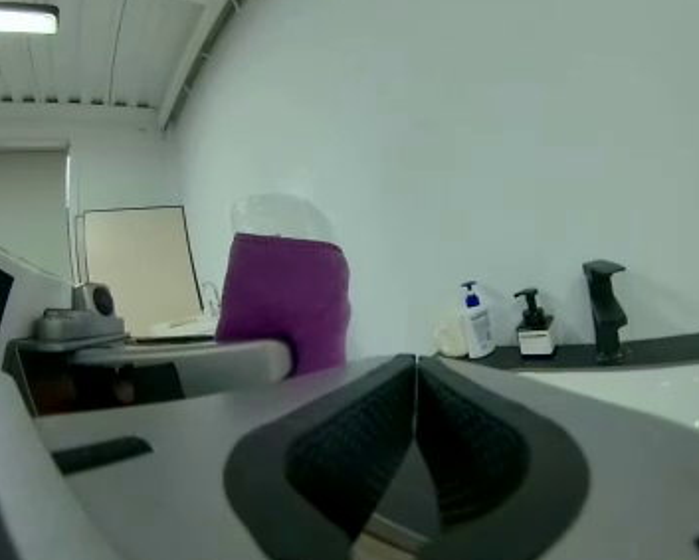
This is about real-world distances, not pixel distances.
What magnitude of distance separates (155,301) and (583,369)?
3.113 metres

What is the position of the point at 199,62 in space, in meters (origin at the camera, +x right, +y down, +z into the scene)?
(-1.357, -1.715, 2.028)

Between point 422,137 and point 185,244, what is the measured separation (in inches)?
107.84

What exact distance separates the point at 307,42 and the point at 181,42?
69.03 inches

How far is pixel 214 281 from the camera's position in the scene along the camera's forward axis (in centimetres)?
225.2

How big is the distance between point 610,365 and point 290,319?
582 millimetres

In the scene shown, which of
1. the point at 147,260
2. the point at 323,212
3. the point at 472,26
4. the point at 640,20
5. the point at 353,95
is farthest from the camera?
the point at 147,260

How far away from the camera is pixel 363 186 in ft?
2.951

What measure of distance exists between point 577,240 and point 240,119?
1696mm

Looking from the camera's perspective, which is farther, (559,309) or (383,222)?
(383,222)

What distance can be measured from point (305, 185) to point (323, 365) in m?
1.062

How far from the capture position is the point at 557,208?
1.651ft

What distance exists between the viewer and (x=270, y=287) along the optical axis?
0.157m

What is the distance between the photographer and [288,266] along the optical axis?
15.7cm

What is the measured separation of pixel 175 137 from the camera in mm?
2820

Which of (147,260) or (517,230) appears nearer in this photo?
(517,230)

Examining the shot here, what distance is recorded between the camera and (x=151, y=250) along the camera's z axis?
8.836ft

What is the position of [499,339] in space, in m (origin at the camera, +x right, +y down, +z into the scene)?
(0.356, 0.157, 0.678)

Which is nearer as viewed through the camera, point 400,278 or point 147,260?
point 400,278

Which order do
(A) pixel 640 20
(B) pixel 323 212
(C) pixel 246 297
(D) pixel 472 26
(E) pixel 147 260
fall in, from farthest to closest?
1. (E) pixel 147 260
2. (B) pixel 323 212
3. (D) pixel 472 26
4. (A) pixel 640 20
5. (C) pixel 246 297

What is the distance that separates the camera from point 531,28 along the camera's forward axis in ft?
1.363

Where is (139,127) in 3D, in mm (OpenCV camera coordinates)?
(-2354, -1489, 2748)

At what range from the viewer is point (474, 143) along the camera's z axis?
0.601 metres
